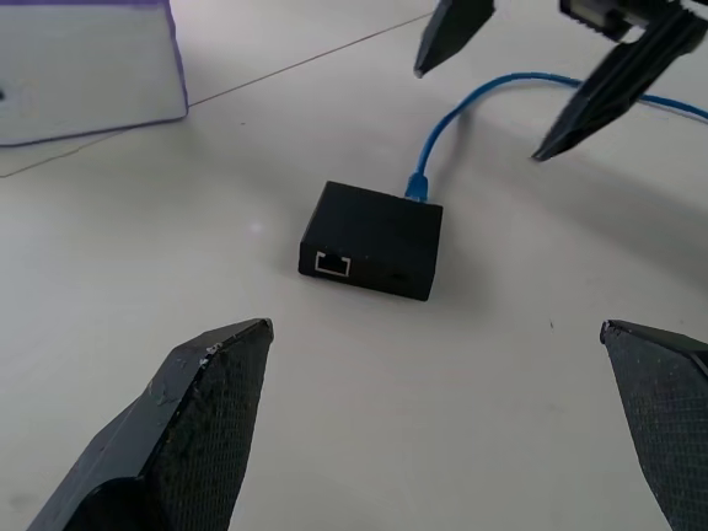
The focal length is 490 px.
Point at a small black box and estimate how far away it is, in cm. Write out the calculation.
Position in the image: (366, 239)
Edge pixels: (309, 226), (436, 254)
Size in pixels = √((436 - 309)² + (254 - 226)²) = 130 px
True size ≈ 5.6 cm
Distance = focal length · true size / size in pixels = 490 · 5.6 / 130 = 21.1 cm
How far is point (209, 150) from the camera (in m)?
0.259
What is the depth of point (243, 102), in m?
0.294
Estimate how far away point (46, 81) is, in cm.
22.7
